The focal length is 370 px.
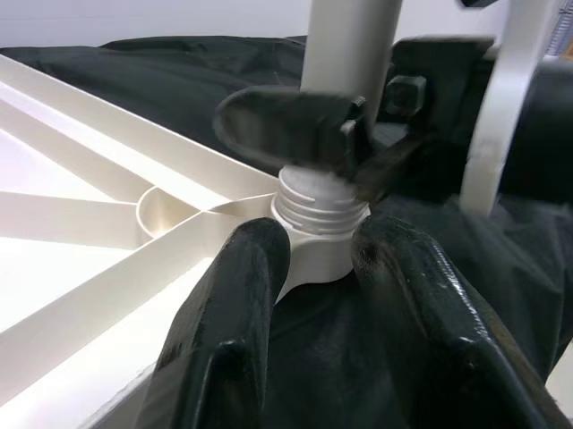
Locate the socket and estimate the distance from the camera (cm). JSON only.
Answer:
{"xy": [323, 255], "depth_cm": 15.8}

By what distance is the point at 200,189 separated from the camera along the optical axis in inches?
8.10

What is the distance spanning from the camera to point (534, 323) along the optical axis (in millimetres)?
181

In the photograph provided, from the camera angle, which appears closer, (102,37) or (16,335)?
(16,335)

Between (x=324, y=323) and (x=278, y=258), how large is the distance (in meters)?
0.08

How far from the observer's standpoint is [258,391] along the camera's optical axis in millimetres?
61

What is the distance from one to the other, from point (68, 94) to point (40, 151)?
4.9 cm

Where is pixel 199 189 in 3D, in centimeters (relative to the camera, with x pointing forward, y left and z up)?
(20.5, 5.0, 1.4)

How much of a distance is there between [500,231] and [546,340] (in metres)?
0.08

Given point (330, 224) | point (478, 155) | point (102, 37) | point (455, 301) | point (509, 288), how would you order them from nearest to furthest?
point (455, 301) < point (478, 155) < point (330, 224) < point (509, 288) < point (102, 37)

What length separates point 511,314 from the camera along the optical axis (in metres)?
0.18

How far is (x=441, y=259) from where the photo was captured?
69 mm

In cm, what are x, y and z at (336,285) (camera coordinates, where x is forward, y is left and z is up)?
(16.9, -2.2, -3.3)

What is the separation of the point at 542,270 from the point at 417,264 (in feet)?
0.64

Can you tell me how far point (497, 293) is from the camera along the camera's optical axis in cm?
19.5

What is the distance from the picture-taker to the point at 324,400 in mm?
130

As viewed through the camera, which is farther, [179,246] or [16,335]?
[179,246]

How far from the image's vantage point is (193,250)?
0.515 ft
